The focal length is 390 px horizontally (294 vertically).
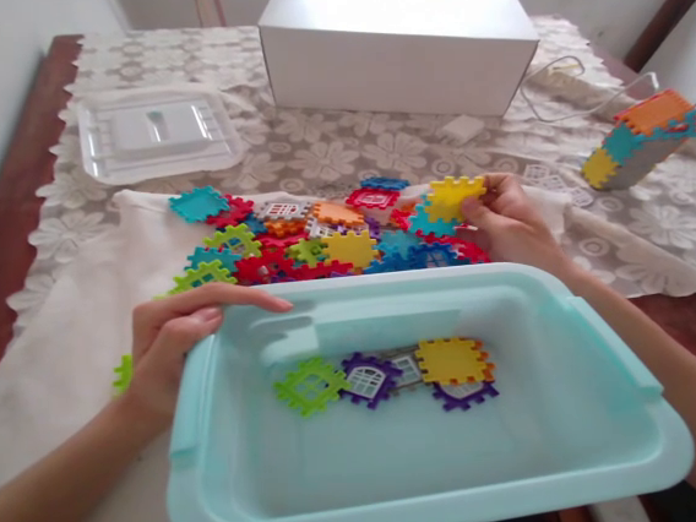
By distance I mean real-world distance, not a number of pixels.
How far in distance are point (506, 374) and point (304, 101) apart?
56.4cm

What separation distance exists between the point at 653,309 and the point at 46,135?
30.99 inches

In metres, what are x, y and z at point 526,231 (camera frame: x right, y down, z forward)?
(0.143, -0.030, 0.304)

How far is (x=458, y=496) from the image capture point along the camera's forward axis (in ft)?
0.507

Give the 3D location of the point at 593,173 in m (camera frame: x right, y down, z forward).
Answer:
(0.315, -0.146, 0.490)

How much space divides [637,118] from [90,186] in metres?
0.626

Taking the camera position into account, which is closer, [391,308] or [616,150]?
[391,308]

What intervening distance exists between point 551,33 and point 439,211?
2.625 ft

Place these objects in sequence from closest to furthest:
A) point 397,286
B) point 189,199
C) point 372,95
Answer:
point 397,286, point 189,199, point 372,95

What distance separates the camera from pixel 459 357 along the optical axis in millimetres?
316

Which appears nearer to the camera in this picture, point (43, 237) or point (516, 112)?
point (43, 237)

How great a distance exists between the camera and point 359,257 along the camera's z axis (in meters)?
0.374

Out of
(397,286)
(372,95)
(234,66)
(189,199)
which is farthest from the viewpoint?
(234,66)

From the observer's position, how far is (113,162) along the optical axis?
50.2 cm

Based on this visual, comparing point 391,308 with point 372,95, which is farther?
point 372,95

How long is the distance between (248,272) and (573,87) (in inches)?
25.80

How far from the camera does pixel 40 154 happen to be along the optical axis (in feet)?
1.719

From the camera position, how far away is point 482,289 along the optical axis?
288 millimetres

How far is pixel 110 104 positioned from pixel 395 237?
49.3cm

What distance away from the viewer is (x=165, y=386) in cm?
21.3

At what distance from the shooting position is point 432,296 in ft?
0.950

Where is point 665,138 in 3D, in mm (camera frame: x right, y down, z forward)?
(340, -172, 408)

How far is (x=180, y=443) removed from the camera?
176 millimetres
